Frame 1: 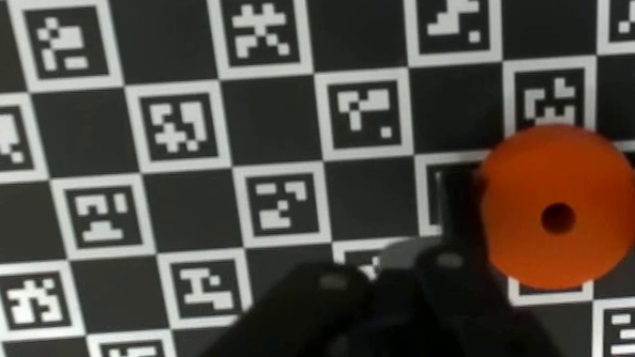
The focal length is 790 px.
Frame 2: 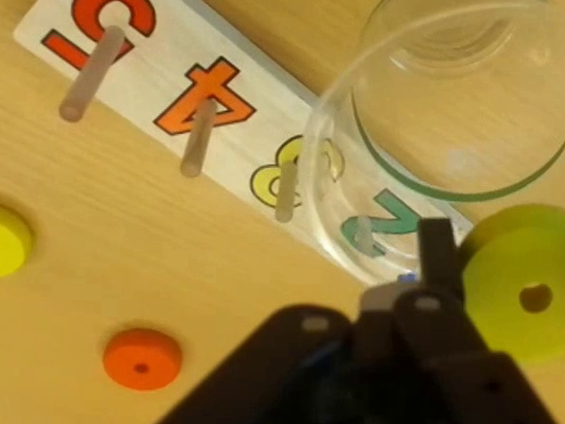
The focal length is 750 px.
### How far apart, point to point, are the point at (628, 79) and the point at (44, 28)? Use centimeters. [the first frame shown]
~12.3 centimeters

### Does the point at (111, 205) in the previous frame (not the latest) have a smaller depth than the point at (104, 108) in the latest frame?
yes

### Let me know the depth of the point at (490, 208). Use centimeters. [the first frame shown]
~16.5 centimeters

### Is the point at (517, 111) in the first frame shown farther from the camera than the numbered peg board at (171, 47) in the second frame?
no

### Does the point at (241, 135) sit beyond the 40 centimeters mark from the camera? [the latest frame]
no

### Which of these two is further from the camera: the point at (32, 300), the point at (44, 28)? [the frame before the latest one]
the point at (32, 300)

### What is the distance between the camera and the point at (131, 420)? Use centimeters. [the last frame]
~44.1 centimeters

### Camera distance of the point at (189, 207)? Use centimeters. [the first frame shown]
~18.2 centimeters

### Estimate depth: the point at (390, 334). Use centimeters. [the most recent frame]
~12.5 centimeters

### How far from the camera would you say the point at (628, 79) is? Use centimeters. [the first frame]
~16.0 centimeters

